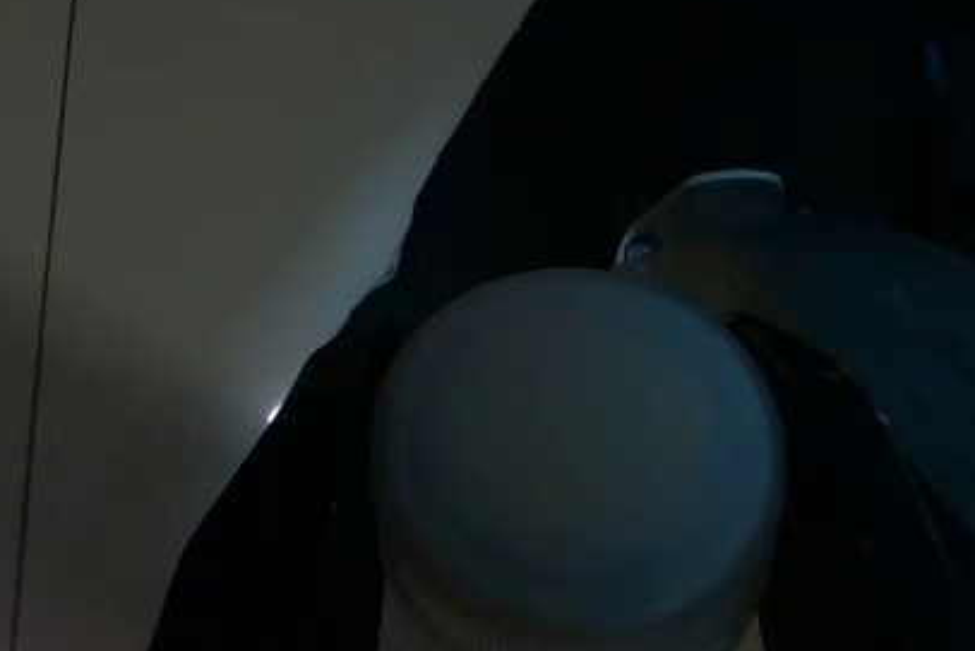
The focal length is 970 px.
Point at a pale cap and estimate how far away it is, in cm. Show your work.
Position in the image: (575, 476)
Edges: (375, 486), (781, 486)
Apparent size = 781 - 375 = 406 px
Real size ≈ 3.4 cm
Distance = focal length · real size / apparent size = 970 · 3.4 / 406 = 8.1 cm
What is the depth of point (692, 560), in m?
0.076
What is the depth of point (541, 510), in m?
0.077
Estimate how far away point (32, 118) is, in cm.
63.0
